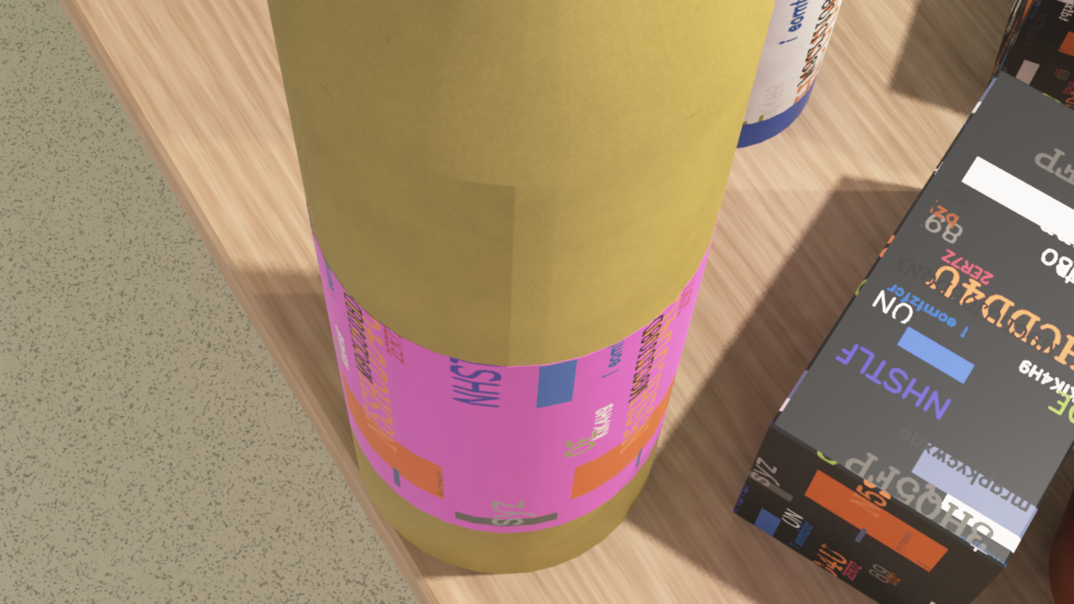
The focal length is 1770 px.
* **camera depth of point [289, 400] (millimetres):** 1308
* **camera depth of point [576, 506] (millimetres):** 454
* **camera depth of point [287, 144] (millimetres):** 553
* **camera depth of point [722, 160] (millimetres):** 320
* **camera depth of point [958, 537] (millimetres):** 431
